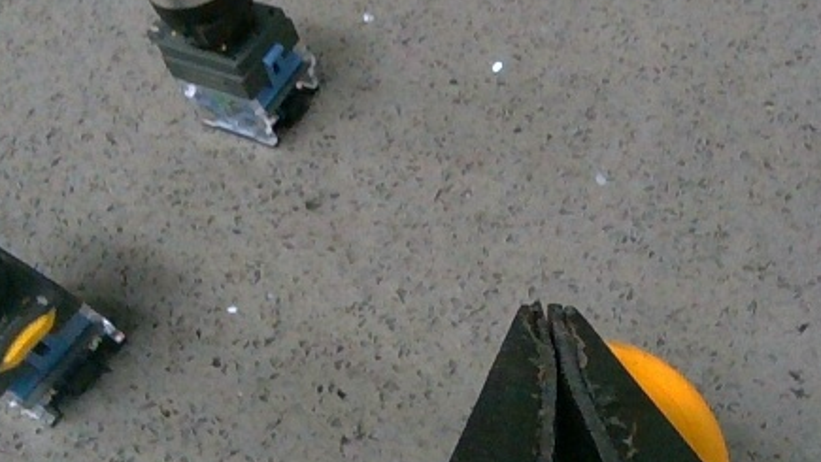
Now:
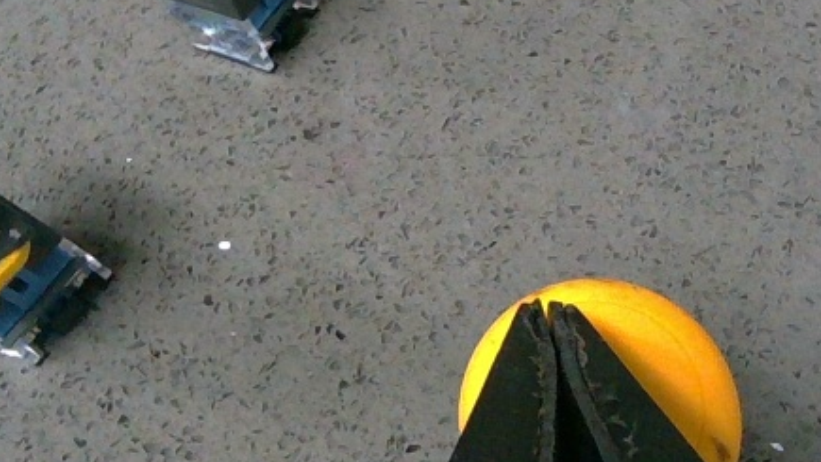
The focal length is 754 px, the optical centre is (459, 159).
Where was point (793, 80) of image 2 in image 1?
[754, 154]
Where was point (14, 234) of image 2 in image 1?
[41, 301]
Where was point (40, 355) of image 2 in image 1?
[55, 416]
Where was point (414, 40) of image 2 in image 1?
[407, 117]
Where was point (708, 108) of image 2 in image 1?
[678, 180]
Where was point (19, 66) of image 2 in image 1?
[35, 140]
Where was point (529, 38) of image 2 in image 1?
[514, 115]
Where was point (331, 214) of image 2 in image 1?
[331, 279]
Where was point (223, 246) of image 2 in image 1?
[230, 310]
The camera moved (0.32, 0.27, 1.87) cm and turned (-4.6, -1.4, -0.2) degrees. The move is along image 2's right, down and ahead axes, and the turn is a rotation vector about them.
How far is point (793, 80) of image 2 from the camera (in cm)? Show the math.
In image 1: (754, 154)
Lens distortion: small
With the camera's turn undone = (754, 154) rotated by (4.6, 1.4, 0.2) degrees = (777, 94)
Shift in x = 777 - 793 = -16 px
Pixels from centre = 777 - 459 = 318 px
Depth = (focal length · move right - pixels from centre · move ahead) / shift = (754 · 0.32 - 318 · 1.87) / (-16) = (241.28 - 594.66) / (-16) = -353.38 / (-16) = 22.1 cm
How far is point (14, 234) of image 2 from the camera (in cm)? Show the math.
In image 1: (41, 301)
Lens distortion: small
With the camera's turn undone = (41, 301) rotated by (4.6, 1.4, 0.2) degrees = (69, 236)
Shift in x = 69 - 14 = 55 px
Pixels from centre = 69 - 459 = -390 px
Depth = (focal length · move right - pixels from centre · move ahead) / shift = (754 · 0.32 - (-390) · 1.87) / 55 = (241.28 - (-729.3)) / 55 = 970.58 / 55 = 17.6 cm
